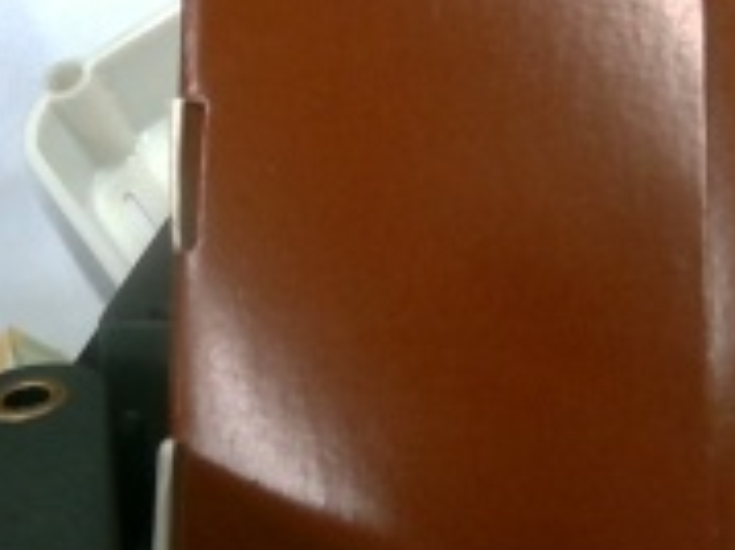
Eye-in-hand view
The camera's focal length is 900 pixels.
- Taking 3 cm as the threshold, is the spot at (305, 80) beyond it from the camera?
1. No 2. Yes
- 2
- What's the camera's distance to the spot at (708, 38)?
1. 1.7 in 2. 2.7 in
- 2
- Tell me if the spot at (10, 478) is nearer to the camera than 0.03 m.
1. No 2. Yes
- 1
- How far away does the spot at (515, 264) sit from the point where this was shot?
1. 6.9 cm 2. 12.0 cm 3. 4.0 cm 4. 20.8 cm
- 1
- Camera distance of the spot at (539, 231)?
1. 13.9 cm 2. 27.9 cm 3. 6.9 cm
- 3
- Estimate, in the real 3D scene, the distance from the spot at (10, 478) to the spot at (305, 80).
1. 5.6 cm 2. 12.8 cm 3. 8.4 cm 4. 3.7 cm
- 4
